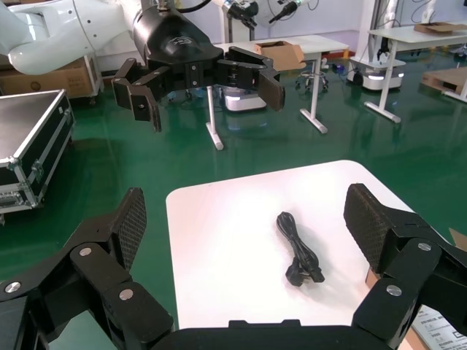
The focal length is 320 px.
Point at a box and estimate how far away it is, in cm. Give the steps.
Pixel: (68, 78)
Endpoints: (2, 88), (93, 76)
Size in pixels = √((93 − 2)² + (88 − 76)²) = 92 px
True size ≈ 88.2 cm
Depth = focal length × true size ÷ size in pixels = 320 × 88.2 ÷ 92 = 306.8 cm
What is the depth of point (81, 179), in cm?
220.6
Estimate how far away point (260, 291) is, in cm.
60.1
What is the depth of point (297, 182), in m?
0.89
